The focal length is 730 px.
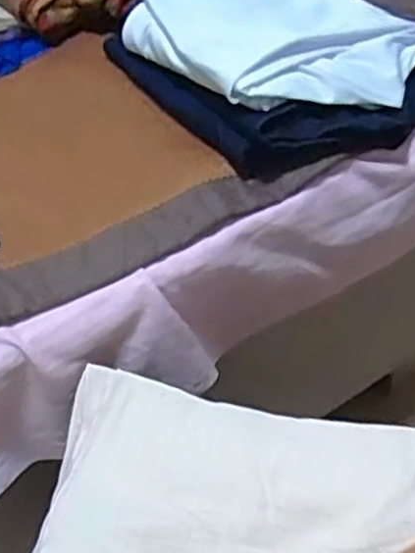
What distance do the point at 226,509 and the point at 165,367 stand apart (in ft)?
0.55

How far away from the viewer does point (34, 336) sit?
1.656 feet

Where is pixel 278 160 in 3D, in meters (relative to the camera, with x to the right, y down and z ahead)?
(0.053, -0.088, 0.565)

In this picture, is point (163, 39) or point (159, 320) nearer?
point (159, 320)

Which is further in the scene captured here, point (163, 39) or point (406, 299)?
point (406, 299)

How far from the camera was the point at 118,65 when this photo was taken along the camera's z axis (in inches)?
28.68

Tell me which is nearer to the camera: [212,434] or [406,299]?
[212,434]

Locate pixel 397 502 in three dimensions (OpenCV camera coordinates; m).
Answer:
(0.109, 0.129, 0.417)

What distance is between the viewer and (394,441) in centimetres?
46.5

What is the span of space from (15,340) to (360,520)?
0.26 meters

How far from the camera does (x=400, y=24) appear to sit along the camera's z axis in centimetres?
59.7

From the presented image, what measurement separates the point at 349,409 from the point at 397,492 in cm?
55.4

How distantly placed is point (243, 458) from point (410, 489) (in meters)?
0.10

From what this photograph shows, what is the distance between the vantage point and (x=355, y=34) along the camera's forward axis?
578mm

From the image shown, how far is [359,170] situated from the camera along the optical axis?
0.59 meters

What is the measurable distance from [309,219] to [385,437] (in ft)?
0.64

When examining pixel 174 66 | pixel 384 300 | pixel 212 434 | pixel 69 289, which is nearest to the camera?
pixel 212 434

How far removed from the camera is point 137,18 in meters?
0.69

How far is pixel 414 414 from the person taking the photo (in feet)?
3.31

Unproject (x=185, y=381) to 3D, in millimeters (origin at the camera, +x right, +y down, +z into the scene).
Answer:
(-18, 86, 590)

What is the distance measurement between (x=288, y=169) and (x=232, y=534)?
28.4 centimetres

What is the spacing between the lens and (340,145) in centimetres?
56.7

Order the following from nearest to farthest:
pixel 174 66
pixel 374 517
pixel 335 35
pixel 374 517
pixel 335 35
pixel 174 66
